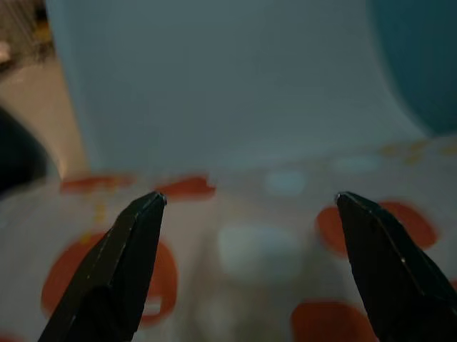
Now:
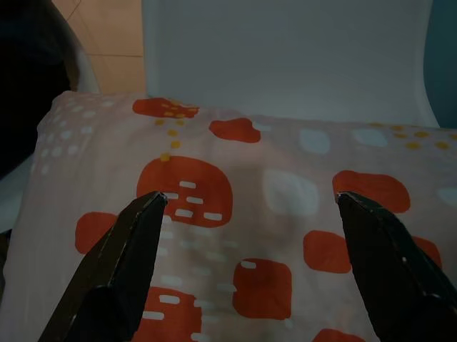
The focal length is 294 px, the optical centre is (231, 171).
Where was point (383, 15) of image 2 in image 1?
[327, 42]
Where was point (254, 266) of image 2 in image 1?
out of view
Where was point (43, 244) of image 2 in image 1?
out of view
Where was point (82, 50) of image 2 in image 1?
[48, 159]
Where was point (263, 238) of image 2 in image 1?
[229, 329]
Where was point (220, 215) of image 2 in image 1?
[158, 305]
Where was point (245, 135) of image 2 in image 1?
[194, 194]
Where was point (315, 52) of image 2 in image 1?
[267, 93]
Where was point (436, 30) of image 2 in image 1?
[388, 45]
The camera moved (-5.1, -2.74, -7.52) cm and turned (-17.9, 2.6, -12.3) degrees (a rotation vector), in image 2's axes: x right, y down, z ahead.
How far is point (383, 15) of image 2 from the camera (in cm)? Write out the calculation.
Match in image 1: (327, 42)
Lens distortion: small
With the camera's turn undone = (327, 42) rotated by (17.9, -2.6, 12.3) degrees = (371, -56)
Shift in y = -56 - 15 = -71 px
Pixels from centre = -56 - 171 = -227 px
Depth = (focal length * move down - pixels from centre * move ahead) / shift = (294 * (-2.74) - (-227) * (-7.52)) / (-71) = (-805.56 - 1707.04) / (-71) = -2512.6 / (-71) = 35.4 cm
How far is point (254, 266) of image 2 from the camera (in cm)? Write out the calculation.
Match in image 1: out of view, so can't triangulate
Depth by eye ≈ 25.2 cm
